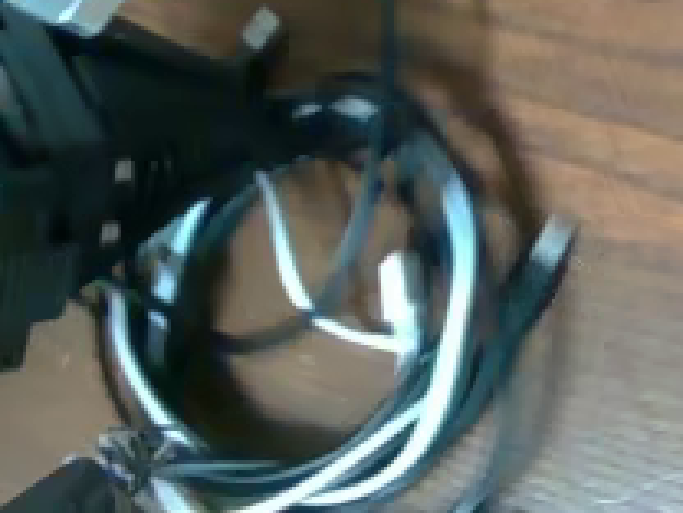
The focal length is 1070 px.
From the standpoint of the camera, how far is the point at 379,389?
31.6 centimetres

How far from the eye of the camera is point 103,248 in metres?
0.277

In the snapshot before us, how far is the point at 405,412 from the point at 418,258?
0.143 ft

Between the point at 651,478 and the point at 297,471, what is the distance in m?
0.102

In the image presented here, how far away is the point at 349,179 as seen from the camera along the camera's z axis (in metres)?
0.333

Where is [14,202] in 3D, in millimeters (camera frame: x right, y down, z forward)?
(-68, -12, 236)

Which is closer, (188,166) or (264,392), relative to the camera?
(188,166)

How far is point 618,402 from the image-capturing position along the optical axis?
273mm

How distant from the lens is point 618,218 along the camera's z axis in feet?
0.917

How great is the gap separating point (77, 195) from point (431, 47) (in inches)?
4.86

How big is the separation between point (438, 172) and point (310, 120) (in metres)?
0.044

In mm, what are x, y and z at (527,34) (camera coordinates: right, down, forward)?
(54, -65, 303)

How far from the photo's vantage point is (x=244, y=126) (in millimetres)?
301

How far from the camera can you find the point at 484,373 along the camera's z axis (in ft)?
0.963

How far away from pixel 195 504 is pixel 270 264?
0.247 ft

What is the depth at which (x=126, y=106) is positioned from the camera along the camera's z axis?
0.870 ft

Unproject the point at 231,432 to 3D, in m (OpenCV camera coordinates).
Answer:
(-0.033, 0.054, 0.347)

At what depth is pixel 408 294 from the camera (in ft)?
0.986

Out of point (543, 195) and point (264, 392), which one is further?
point (264, 392)

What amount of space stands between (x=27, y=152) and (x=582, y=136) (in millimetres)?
143
